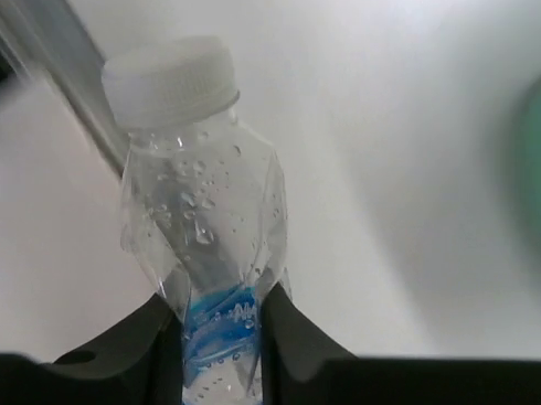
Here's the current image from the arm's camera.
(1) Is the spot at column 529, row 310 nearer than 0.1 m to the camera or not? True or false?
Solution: False.
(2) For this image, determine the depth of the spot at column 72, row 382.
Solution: Estimated at 0.042 m.
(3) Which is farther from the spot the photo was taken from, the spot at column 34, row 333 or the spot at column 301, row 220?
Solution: Probably the spot at column 34, row 333.
